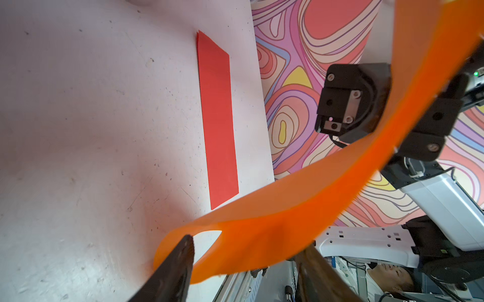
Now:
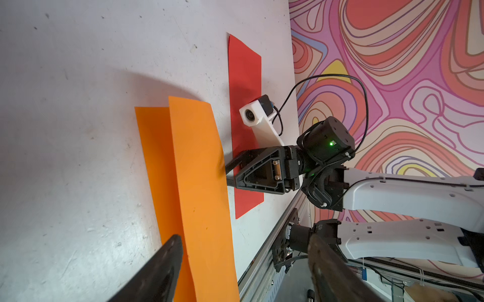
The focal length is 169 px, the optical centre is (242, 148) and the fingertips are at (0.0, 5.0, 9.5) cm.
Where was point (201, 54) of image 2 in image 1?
[159, 68]
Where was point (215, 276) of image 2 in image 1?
out of view
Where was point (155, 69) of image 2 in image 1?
[102, 89]
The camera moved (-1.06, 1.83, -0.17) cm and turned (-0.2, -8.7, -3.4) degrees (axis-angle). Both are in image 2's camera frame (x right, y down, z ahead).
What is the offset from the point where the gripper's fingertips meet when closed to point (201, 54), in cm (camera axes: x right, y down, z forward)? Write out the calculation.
In image 1: (159, 68)
Lens distortion: small, but non-square pixels can throw off triangulation
Depth by eye ≈ 23.4 cm
Right of the camera ≈ -5.7 cm
Down from the camera ≈ -12.2 cm
From the fingertips = (right, down, depth) − fingertips = (-5.7, -12.2, 23.4) − (0.0, 5.0, 9.5) = (-5.7, -17.2, 13.9) cm
Would the fingertips close on that exact spot? no
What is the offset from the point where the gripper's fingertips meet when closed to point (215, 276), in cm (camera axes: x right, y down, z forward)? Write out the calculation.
In image 1: out of view, so can't triangulate
Depth by eye ≈ 19.5 cm
Right of the camera ≈ -3.1 cm
Down from the camera ≈ 13.9 cm
From the fingertips = (right, down, depth) − fingertips = (-3.1, 13.9, 19.5) − (0.0, 5.0, 9.5) = (-3.1, 8.9, 10.0) cm
Would the fingertips close on that exact spot? no
